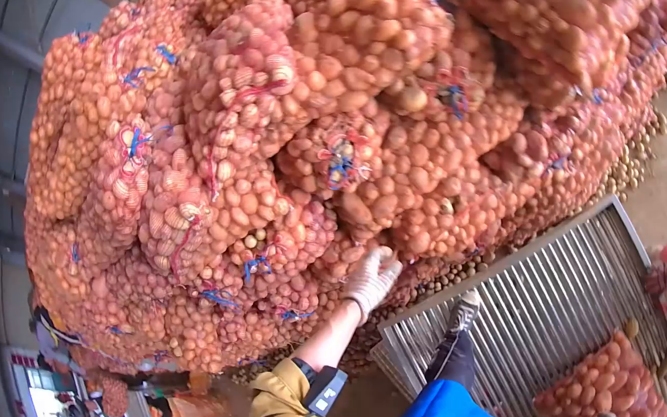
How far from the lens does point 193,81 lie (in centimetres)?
84.4

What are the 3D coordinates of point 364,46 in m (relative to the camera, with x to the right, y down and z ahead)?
(0.062, -0.380, 0.677)

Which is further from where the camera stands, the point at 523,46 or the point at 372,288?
the point at 523,46

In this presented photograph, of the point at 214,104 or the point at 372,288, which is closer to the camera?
the point at 372,288

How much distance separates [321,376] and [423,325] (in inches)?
34.24

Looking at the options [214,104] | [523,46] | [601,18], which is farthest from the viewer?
[214,104]

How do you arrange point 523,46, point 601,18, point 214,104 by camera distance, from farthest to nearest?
point 214,104
point 523,46
point 601,18

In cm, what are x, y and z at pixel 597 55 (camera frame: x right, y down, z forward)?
(56.4, -32.8, 44.7)

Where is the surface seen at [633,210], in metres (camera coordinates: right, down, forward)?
(1.843, 0.080, 1.312)

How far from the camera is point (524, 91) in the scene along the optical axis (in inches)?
28.75

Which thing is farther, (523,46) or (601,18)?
(523,46)

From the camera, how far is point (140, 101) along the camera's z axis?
3.005 ft

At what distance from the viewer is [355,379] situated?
214.7cm

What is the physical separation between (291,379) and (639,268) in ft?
3.728

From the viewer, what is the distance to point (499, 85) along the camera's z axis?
0.740 m

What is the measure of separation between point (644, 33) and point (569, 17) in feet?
1.217

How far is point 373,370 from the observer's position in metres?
2.047

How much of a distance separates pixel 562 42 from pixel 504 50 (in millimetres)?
239

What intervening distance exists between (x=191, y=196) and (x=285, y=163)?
0.994ft

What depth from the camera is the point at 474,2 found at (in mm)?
632

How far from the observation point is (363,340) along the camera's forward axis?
7.162ft

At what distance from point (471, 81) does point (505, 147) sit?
296 millimetres

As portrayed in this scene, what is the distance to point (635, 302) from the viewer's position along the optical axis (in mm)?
693
